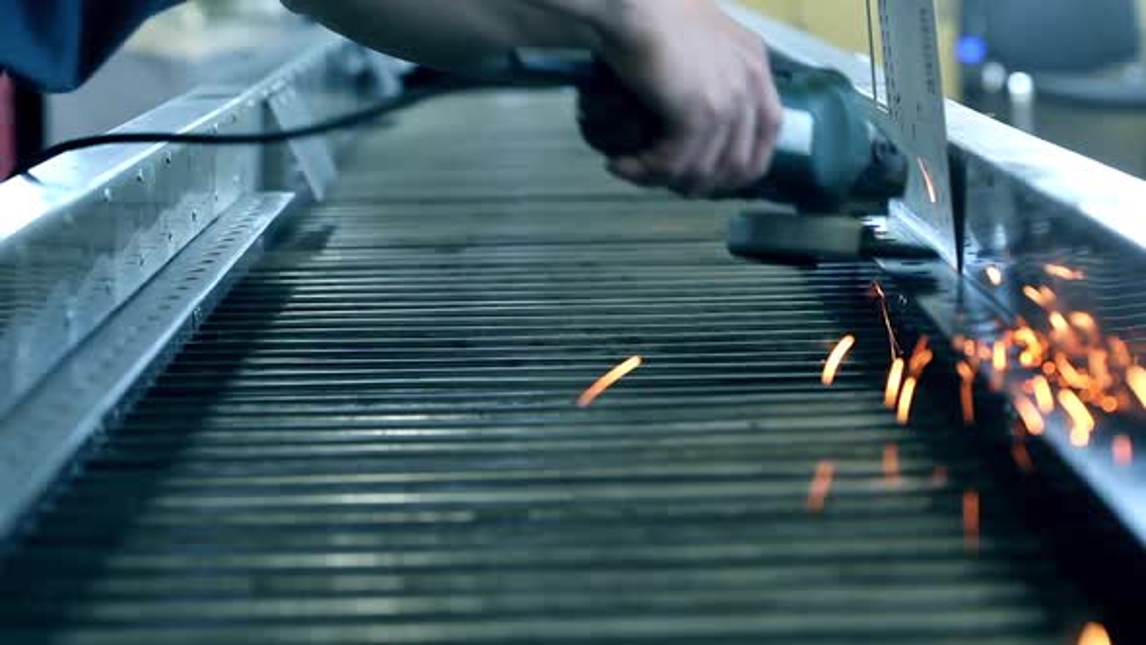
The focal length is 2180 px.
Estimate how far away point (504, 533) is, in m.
1.313
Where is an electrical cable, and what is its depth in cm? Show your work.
Pixel: (269, 135)
Opposite edges: (20, 166), (486, 84)
Size in the image = √((486 - 20)² + (166 - 84)²) = 473 px
True size ≈ 33.5 cm
Distance from the camera = focal length × true size / size in the image = 2180 × 33.5 / 473 = 154.4 cm
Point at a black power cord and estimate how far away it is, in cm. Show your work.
Pixel: (412, 92)
Opposite edges: (16, 173), (599, 68)
Size in the image = √((599 - 16)² + (173 - 68)²) = 592 px
True size ≈ 42.7 cm
Distance from the camera = focal length × true size / size in the image = 2180 × 42.7 / 592 = 157.2 cm
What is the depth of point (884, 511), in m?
1.328
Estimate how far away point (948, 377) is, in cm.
150.3
